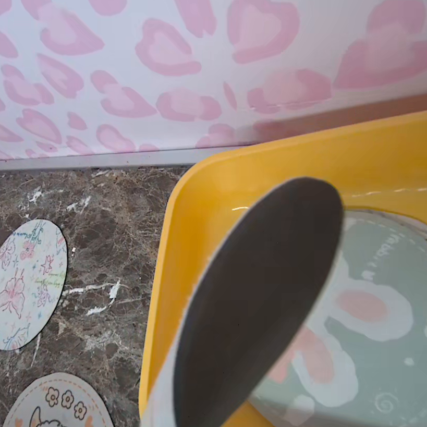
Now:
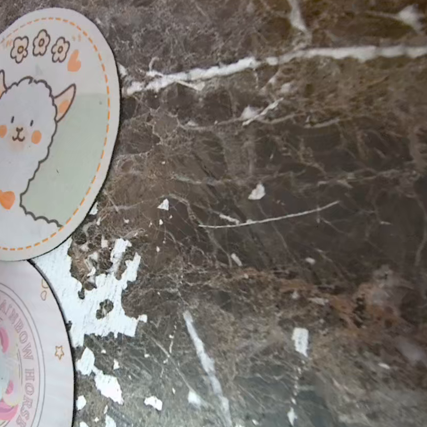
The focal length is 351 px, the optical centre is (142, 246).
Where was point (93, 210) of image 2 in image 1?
out of view
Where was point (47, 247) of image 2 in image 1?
out of view
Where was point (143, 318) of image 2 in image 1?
out of view
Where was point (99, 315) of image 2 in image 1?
out of view
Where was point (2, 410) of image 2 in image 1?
out of view
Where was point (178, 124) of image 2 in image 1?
out of view
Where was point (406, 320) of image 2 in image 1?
out of view
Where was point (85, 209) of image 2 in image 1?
out of view
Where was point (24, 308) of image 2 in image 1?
out of view
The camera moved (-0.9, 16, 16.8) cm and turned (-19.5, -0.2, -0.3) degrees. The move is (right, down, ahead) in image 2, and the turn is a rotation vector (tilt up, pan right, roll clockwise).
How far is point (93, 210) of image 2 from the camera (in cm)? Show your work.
Same point in image 1: out of view, so can't triangulate
Estimated depth: about 22.8 cm
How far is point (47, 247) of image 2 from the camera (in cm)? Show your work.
Same point in image 1: out of view, so can't triangulate
Estimated depth: about 24.4 cm
